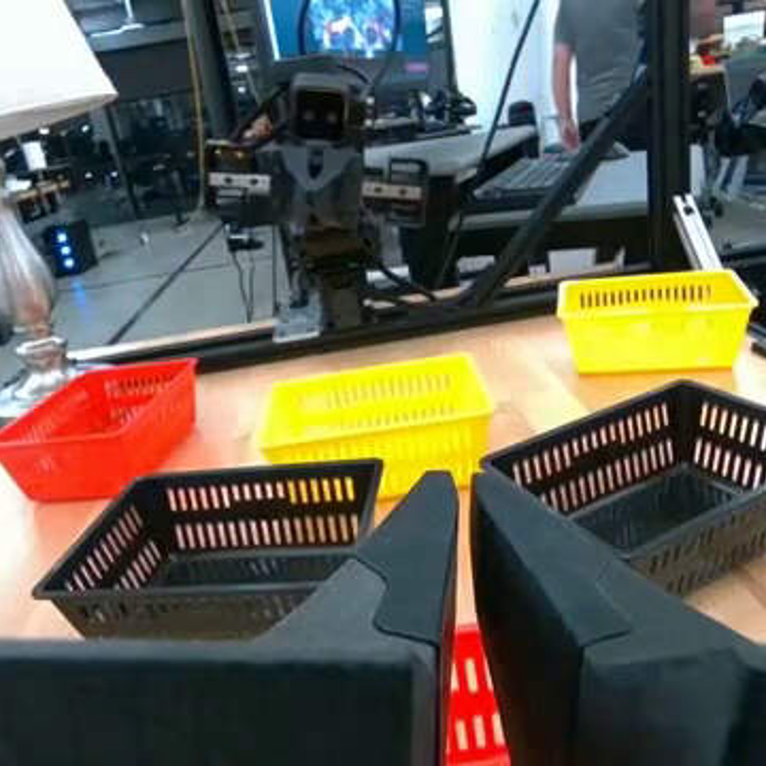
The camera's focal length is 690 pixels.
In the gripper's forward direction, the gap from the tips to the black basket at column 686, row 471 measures 0.28 metres.
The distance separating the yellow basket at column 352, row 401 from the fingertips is 0.42 metres.
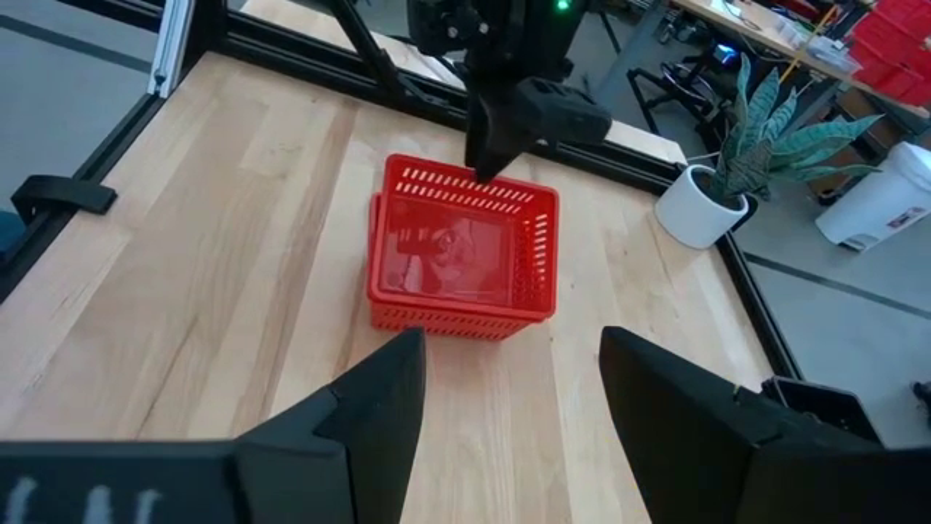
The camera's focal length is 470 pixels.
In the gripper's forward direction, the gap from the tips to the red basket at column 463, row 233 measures 0.30 metres.
